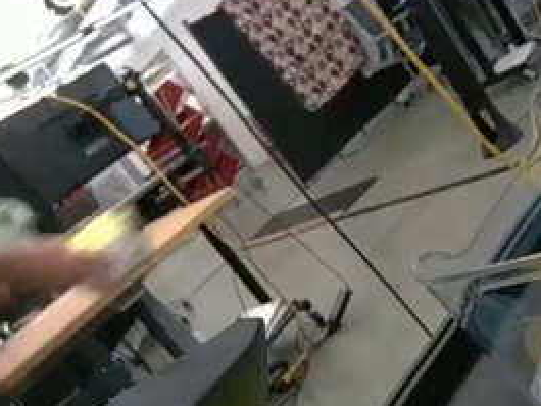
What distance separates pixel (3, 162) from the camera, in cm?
~235.9 centimetres
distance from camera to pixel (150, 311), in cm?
~219.7 centimetres
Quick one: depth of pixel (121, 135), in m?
~2.522 metres
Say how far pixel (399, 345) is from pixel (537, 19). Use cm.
~240.4 centimetres
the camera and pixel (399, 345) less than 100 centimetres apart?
no
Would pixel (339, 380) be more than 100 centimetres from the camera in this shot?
yes
